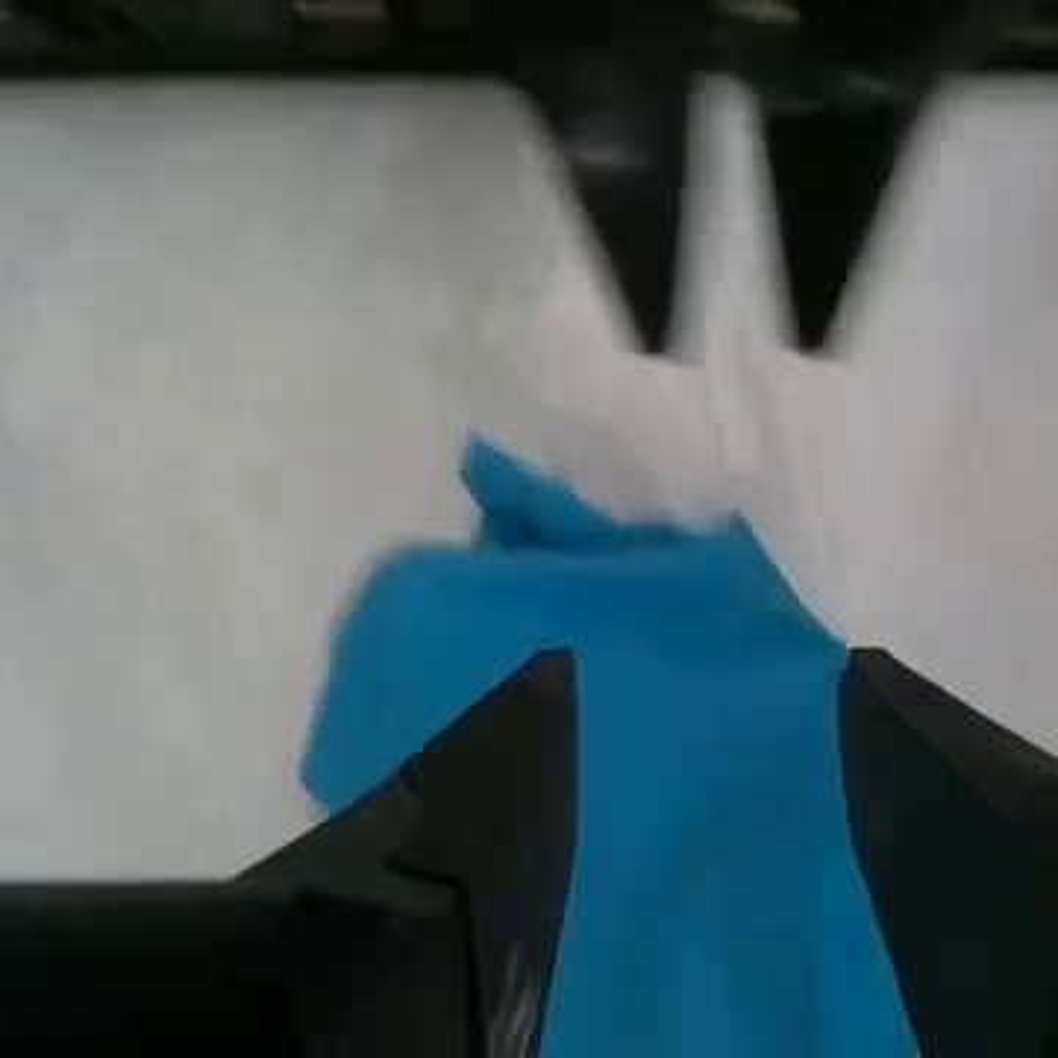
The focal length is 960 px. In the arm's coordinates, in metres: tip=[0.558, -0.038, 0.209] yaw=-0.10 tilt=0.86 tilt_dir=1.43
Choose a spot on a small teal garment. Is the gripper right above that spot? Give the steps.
Small teal garment: pixel (724, 959)
Spot straight below the gripper: (618, 906)
Gap right in the picture: about 0.030 m
Gap up in the picture: about -0.012 m
Picture right, in the arm's axes = (cos(yaw), sin(yaw)) = (cos(-0.10), sin(-0.10)) = (0.995, -0.100)
Picture up, in the arm's axes = (-sin(yaw), cos(yaw)) = (0.100, 0.995)
Move = gap right * picture right + gap up * picture up = 0.030 * (0.995, -0.100) + (-0.012) * (0.100, 0.995) = (0.029, -0.015) m
New position = tip + move = (0.558, -0.038) + (0.029, -0.015) = (0.587, -0.053) m
Length of the move = sqrt(0.029^2 + (-0.015)^2) = 0.033 m
Lined up (within 0.02 m)? 0.033 >= 0.02, so no
